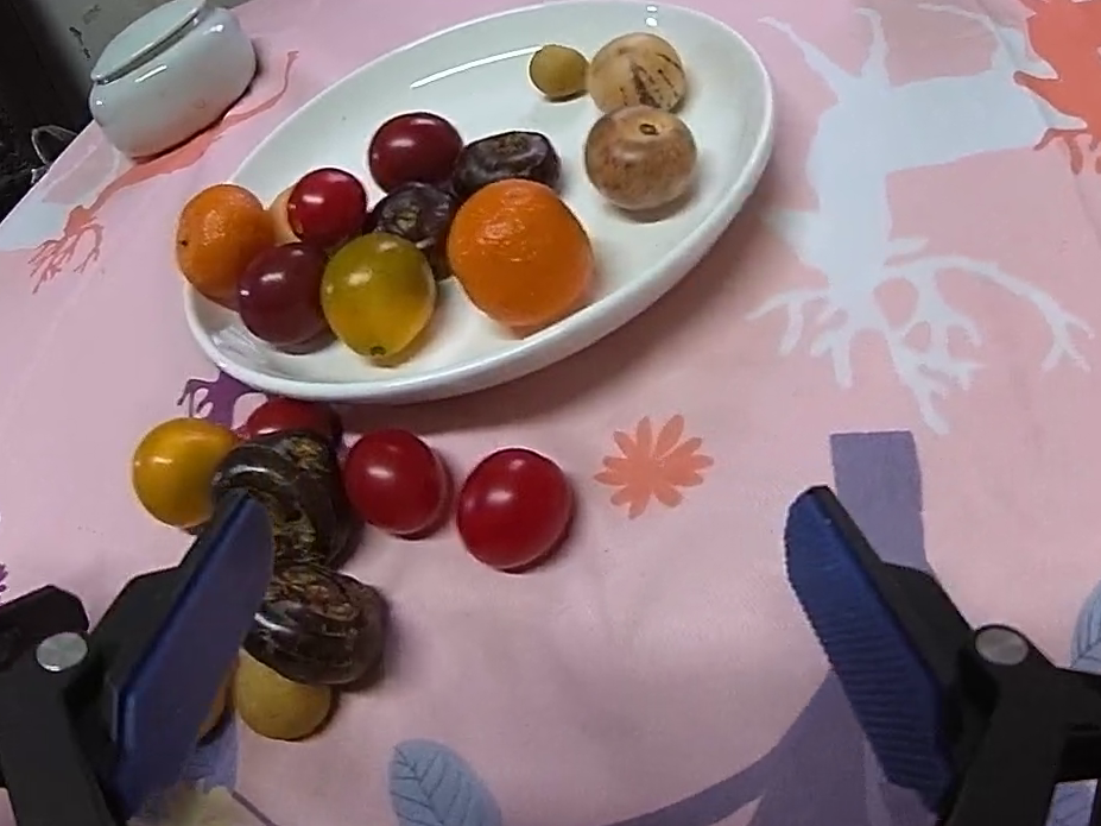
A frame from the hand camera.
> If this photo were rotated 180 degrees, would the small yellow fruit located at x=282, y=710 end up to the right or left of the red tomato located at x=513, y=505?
right
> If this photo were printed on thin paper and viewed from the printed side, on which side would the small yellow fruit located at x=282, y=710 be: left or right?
left
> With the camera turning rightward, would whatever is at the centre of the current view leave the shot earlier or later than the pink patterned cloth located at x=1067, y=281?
earlier
